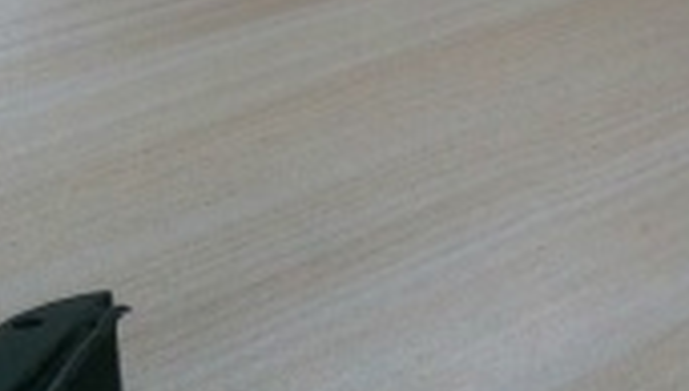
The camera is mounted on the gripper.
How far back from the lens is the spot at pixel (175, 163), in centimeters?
Approx. 16.9 centimeters
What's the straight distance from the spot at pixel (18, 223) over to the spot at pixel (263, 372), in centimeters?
Approx. 5.2 centimeters
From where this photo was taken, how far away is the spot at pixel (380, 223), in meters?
Approx. 0.165 meters
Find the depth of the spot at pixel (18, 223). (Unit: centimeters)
Approx. 15.7 centimeters
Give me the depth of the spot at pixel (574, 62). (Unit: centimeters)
Approx. 19.9 centimeters
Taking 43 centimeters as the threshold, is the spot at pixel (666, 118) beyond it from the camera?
No
